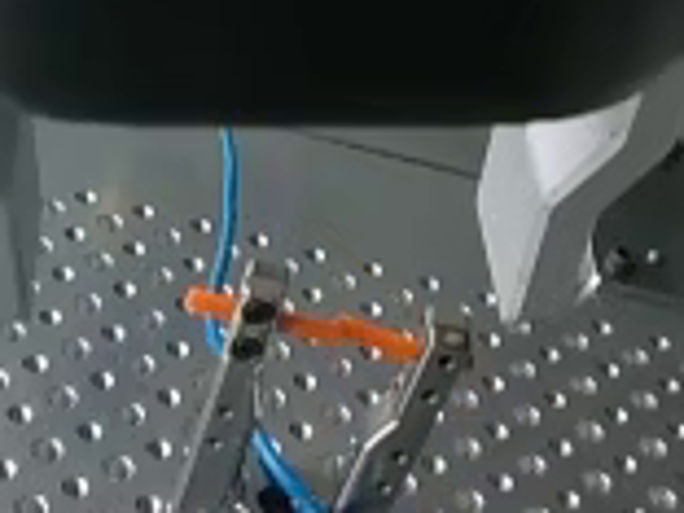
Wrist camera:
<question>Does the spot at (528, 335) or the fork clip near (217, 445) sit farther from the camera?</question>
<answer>the spot at (528, 335)</answer>
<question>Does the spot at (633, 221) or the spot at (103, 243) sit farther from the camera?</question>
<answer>the spot at (633, 221)</answer>
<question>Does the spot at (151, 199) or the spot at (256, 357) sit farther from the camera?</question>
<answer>the spot at (151, 199)</answer>
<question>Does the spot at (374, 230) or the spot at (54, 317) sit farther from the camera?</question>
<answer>the spot at (374, 230)</answer>
